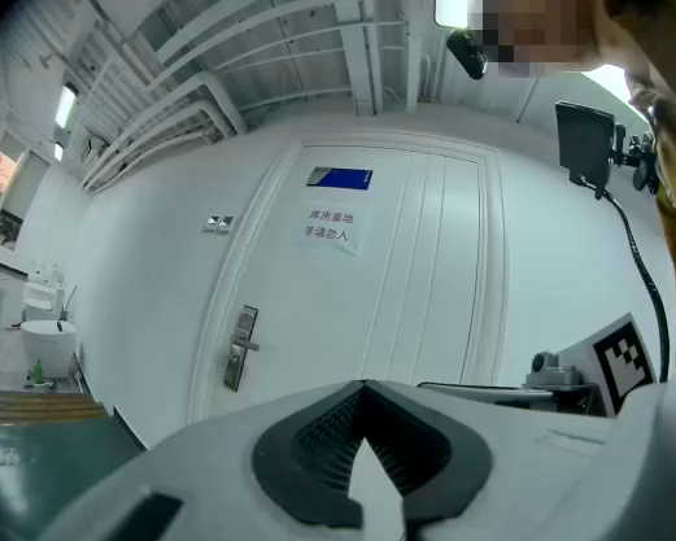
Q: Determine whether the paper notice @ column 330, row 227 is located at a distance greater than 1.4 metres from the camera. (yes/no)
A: no
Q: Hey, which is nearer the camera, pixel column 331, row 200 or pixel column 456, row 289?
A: pixel column 456, row 289
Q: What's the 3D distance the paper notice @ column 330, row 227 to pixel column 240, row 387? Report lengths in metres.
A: about 0.715 metres
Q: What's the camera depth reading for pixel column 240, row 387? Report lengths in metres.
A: about 0.638 metres
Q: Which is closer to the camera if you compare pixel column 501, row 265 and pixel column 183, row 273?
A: pixel column 501, row 265
